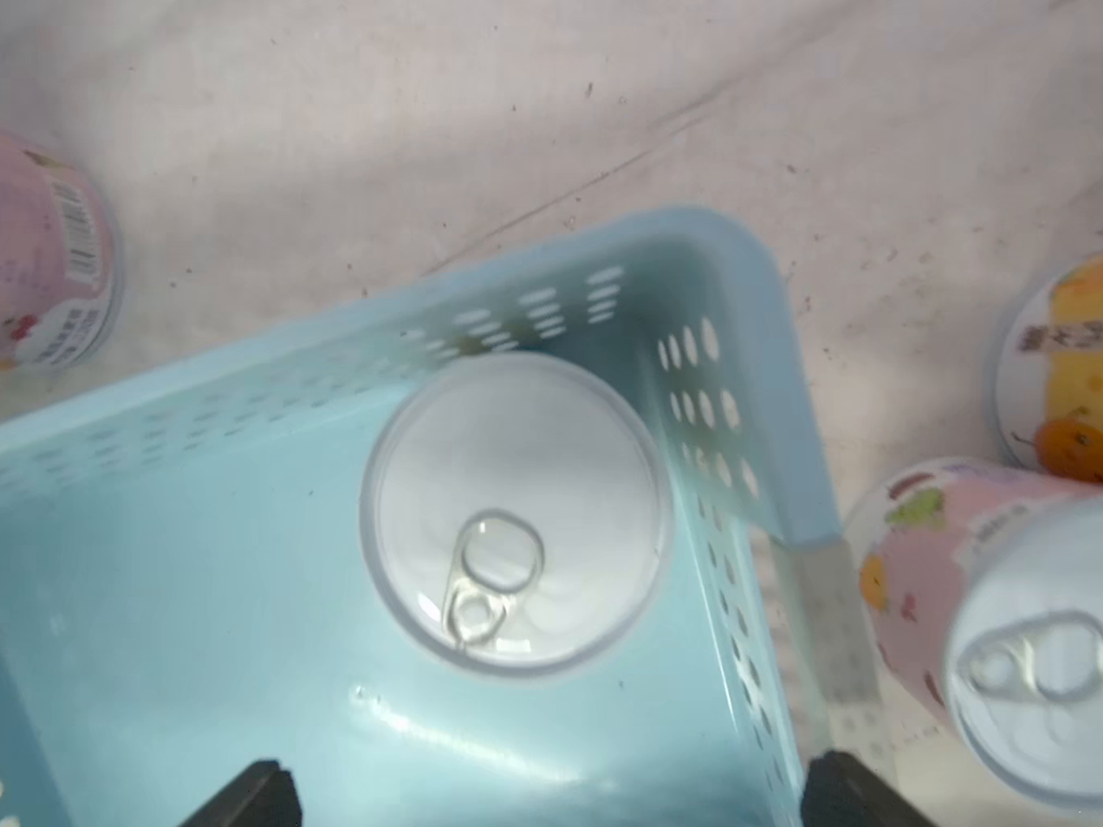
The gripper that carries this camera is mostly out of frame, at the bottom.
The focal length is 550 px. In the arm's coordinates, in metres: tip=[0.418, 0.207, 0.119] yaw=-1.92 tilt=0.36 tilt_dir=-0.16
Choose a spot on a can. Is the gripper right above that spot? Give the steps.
Can: at (1083, 623)
Spot straight below the gripper: (561, 673)
Gap right in the picture ≈ 0.123 m
Gap up in the picture ≈ 0.015 m
Picture right, in the arm's axes = (cos(yaw), sin(yaw)) = (cos(-1.92), sin(-1.92)) = (-0.342, -0.940)
Picture up, in the arm's axes = (-sin(yaw), cos(yaw)) = (0.940, -0.342)
Move = gap right × picture right + gap up × picture up = 0.123 × (-0.342, -0.940) + 0.015 × (0.940, -0.342) = (-0.028, -0.121) m
New position = tip + move = (0.418, 0.207) + (-0.028, -0.121) = (0.390, 0.086) m
Length of the move = √((-0.028)² + (-0.121)²) = 0.124 m
Lined up (within 0.02 m)? 0.124 ≥ 0.02, so no
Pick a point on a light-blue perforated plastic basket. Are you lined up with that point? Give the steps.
Light-blue perforated plastic basket: at (120, 626)
Spot straight below the gripper: (561, 673)
Gap right in the picture ≈ -0.172 m
Gap up in the picture ≈ -0.017 m, after correcting for the viewing angle (in raw pixels, the point is above the landing spot)
Picture right, in the arm's axes = (cos(yaw), sin(yaw)) = (cos(-1.92), sin(-1.92)) = (-0.342, -0.940)
Picture up, in the arm's axes = (-sin(yaw), cos(yaw)) = (0.940, -0.342)
Move = gap right × picture right + gap up × picture up = -0.172 × (-0.342, -0.940) + (-0.017) × (0.940, -0.342) = (0.043, 0.167) m
New position = tip + move = (0.418, 0.207) + (0.043, 0.167) = (0.461, 0.374) m
Length of the move = √(0.043² + 0.167²) = 0.172 m
Lined up (within 0.02 m)? 0.172 ≥ 0.02, so no
